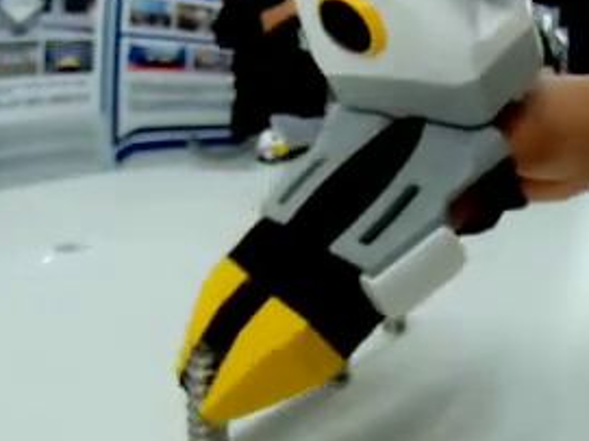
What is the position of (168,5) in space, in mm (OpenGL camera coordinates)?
(-671, 1189, -2257)

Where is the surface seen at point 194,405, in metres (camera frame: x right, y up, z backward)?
(-0.036, -0.066, -0.154)

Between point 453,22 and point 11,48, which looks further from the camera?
point 11,48

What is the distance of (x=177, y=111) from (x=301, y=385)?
2.480m

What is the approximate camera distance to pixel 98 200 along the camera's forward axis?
0.710 metres

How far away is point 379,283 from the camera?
130 mm

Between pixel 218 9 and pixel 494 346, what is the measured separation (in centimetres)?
264.0

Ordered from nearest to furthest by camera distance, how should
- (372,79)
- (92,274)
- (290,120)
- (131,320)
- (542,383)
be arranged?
(372,79) → (542,383) → (131,320) → (92,274) → (290,120)

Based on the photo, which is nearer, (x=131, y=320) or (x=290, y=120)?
(x=131, y=320)

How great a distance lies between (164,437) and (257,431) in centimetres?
4.3

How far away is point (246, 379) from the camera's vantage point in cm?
13.3

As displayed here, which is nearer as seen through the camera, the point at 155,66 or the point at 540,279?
the point at 540,279

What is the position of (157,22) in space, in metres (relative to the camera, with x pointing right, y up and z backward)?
(-0.716, 1.075, -2.234)

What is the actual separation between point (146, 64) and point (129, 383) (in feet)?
7.646

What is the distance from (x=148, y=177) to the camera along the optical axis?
976 mm

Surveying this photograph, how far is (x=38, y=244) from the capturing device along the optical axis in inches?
18.21

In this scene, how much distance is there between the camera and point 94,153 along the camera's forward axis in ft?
3.555

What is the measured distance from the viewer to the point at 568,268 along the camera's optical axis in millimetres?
470

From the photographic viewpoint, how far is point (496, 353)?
0.888 ft

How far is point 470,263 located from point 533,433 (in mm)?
288

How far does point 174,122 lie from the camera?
7.996 feet

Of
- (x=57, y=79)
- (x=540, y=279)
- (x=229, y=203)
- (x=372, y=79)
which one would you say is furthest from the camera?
(x=57, y=79)

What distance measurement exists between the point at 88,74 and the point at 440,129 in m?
2.260
